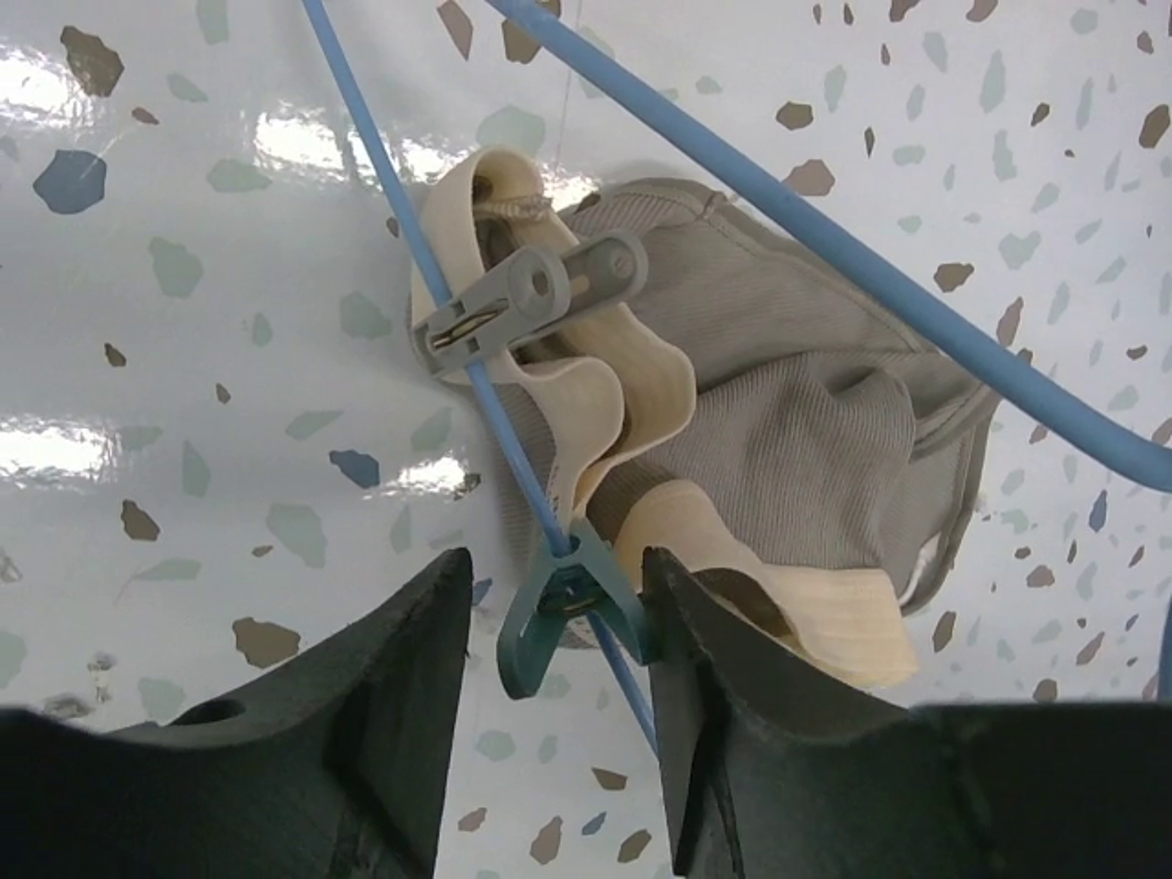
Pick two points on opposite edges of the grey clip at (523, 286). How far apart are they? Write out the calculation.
Physical size: about 1.3 cm
Opposite edges: (510, 257), (545, 333)
Size in the image = sqrt((545 - 510)^2 + (333 - 257)^2) = 84 px
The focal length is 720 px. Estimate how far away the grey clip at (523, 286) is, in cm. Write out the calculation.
Distance from the camera = focal length * physical size / size in the image = 720 * 1.3 / 84 = 11.1 cm
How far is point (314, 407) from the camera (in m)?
0.20
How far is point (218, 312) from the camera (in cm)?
18.1
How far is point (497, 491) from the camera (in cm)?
22.2
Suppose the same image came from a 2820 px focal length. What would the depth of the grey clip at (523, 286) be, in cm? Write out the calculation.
Distance from the camera = focal length * physical size / size in the image = 2820 * 1.3 / 84 = 43.6 cm
